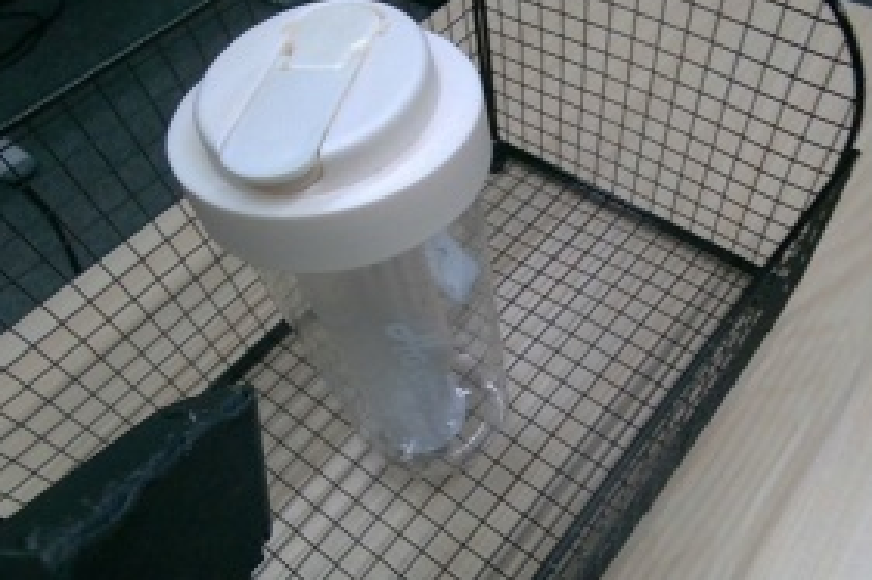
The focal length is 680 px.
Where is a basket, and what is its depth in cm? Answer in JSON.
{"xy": [445, 553], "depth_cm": 29.8}
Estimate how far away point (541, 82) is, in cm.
46.6
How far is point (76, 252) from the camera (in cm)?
123.8
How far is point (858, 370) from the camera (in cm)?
33.7
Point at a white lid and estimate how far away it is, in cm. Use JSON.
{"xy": [330, 150], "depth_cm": 15.3}
